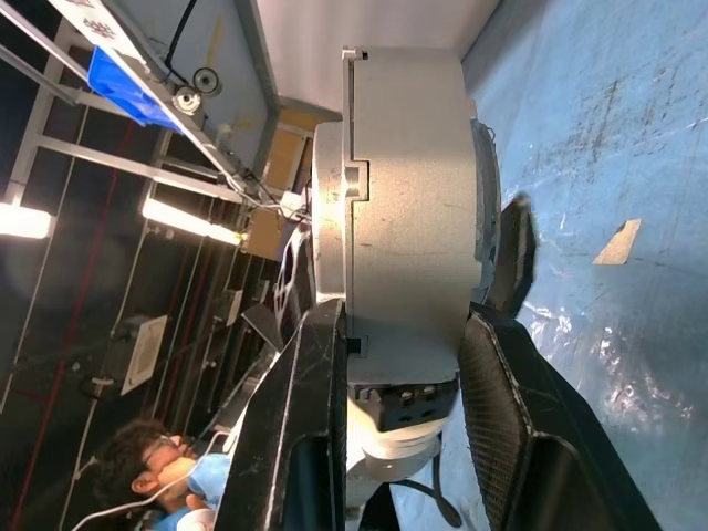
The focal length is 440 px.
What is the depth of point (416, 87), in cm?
9.5
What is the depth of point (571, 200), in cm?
28.3
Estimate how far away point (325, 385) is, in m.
0.069
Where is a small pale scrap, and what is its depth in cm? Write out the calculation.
Pixel: (615, 253)
Edge pixels: (607, 263), (641, 221)
Size in the image = sqrt((641 - 607)^2 + (263 - 221)^2) = 54 px
Actual size ≈ 2.7 cm
Depth = focal length * actual size / size in the image = 440 * 2.7 / 54 = 22.0 cm
